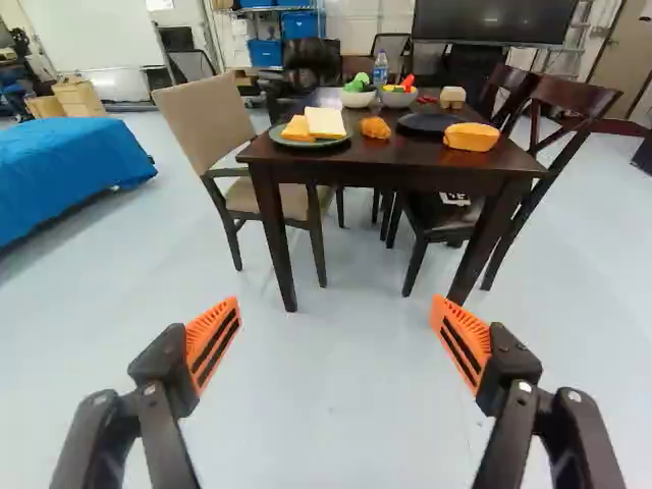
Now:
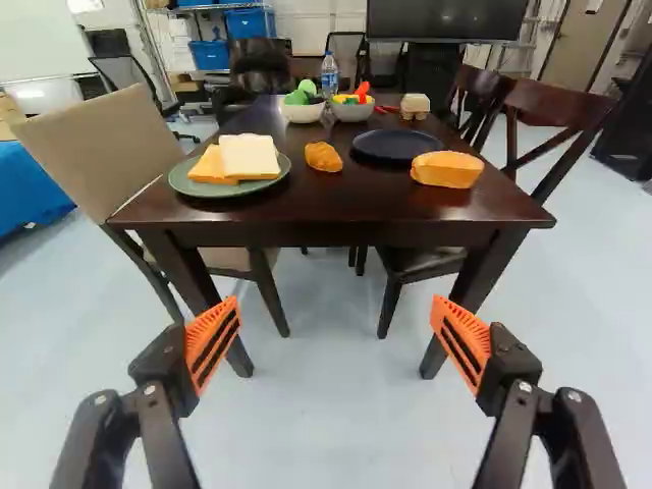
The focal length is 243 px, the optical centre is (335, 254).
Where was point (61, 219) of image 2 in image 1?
[138, 187]
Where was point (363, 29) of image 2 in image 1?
[409, 30]
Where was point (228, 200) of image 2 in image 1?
[309, 150]
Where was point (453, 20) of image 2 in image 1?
[500, 23]
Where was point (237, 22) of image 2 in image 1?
[292, 23]
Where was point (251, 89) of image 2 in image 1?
[300, 84]
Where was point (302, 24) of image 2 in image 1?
[350, 26]
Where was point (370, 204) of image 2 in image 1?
[410, 157]
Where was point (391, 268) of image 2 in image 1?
[419, 227]
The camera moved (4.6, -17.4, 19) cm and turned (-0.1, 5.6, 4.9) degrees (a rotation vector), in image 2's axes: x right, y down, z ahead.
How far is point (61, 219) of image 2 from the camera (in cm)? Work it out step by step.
Match in image 1: (138, 187)
Lens distortion: too large to triangulate
Depth ≈ 175.2 cm
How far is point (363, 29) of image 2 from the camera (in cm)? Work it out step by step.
Match in image 1: (409, 30)
Lens distortion: small
Corrected for the turn = (409, 30) rotated by (0.1, -5.6, -4.9) degrees = (365, 29)
Parallax in x = 365 - 363 = 2 px, too small to triangulate
Depth ≈ 321.0 cm
